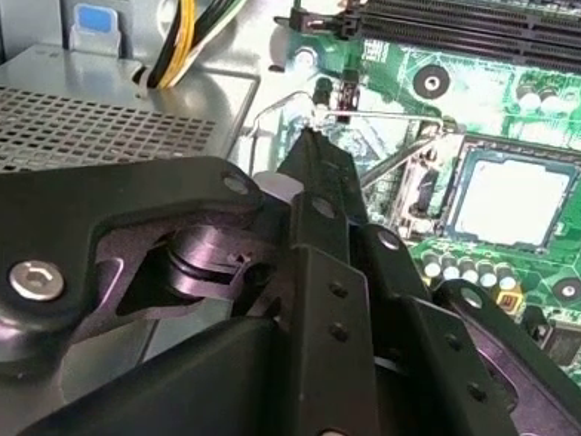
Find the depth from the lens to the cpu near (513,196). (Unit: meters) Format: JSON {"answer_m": 0.21}
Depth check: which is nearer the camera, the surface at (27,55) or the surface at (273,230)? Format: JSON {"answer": "surface at (273,230)"}
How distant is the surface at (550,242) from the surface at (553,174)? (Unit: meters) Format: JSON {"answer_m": 0.03}
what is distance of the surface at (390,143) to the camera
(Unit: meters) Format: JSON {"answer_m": 0.21}
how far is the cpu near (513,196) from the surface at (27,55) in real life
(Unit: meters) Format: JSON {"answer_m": 0.18}
